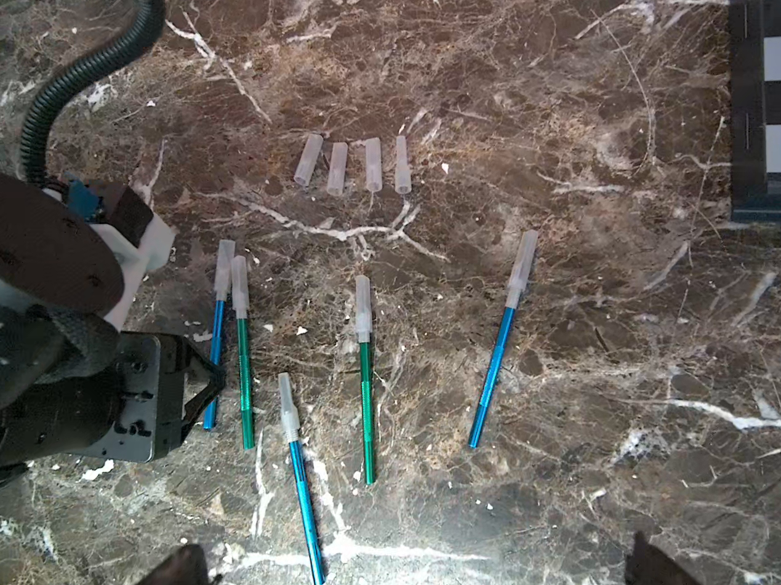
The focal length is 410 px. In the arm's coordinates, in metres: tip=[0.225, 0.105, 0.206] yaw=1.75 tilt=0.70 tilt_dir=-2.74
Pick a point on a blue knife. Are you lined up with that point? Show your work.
Blue knife: pixel (304, 498)
Spot straight below the gripper: (467, 469)
Offset right in the image ≈ -0.117 m
Offset up in the image ≈ -0.021 m
Image right, in the arm's axes = (cos(yaw), sin(yaw)) = (cos(1.75), sin(1.75)) = (-0.178, 0.984)
Image up, in the arm's axes = (-sin(yaw), cos(yaw)) = (-0.984, -0.178)
Move = offset right × image right + offset up × image up = -0.117 × (-0.178, 0.984) + (-0.021) × (-0.984, -0.178) = (0.041, -0.111) m
Target = tip + move = (0.225, 0.105) + (0.041, -0.111) = (0.266, -0.006) m
Distance to move = √(0.041² + (-0.111)²) = 0.118 m
Lined up (within 0.02 m)? 0.118 ≥ 0.02, so no
